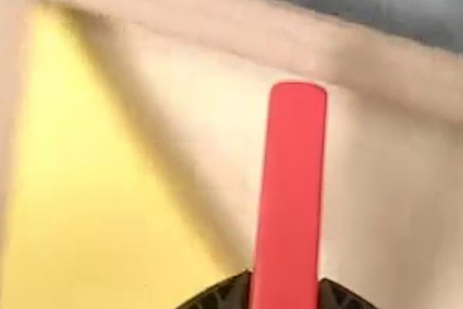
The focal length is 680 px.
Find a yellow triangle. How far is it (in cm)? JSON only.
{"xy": [107, 249], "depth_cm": 14.2}
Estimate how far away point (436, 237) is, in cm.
13.9
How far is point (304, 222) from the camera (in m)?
0.107
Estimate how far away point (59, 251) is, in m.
0.144
